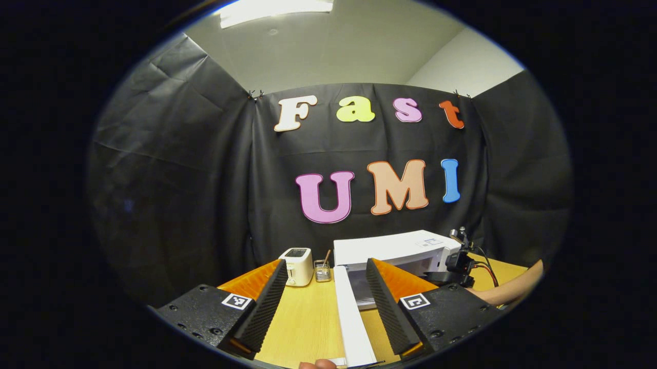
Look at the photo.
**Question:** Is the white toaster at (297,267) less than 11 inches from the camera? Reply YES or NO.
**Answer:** NO

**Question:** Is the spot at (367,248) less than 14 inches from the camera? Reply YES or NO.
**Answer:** NO

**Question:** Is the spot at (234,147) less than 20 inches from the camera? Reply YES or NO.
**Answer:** NO

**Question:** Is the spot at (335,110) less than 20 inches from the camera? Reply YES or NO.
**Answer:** NO

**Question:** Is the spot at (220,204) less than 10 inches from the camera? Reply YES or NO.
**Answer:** NO

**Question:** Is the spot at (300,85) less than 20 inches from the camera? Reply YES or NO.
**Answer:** NO

